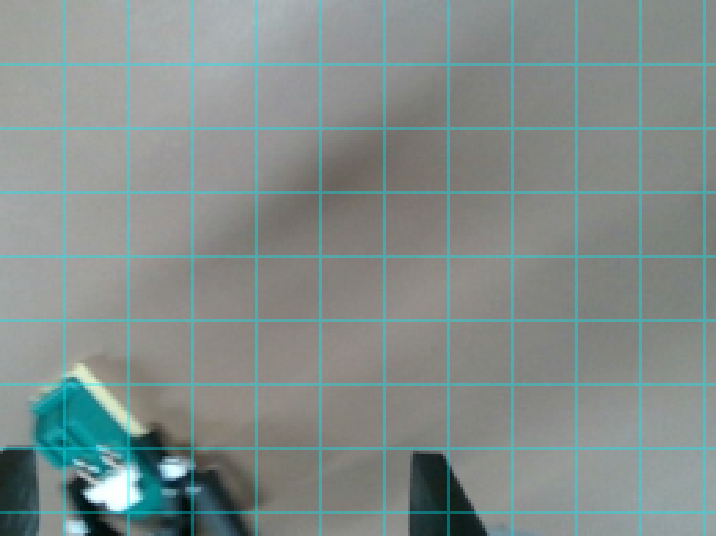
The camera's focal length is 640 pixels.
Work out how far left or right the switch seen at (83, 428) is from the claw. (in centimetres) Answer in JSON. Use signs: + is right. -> {"right_cm": -11.4}
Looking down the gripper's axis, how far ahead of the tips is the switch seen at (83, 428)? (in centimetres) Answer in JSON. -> {"result_cm": 25.9}
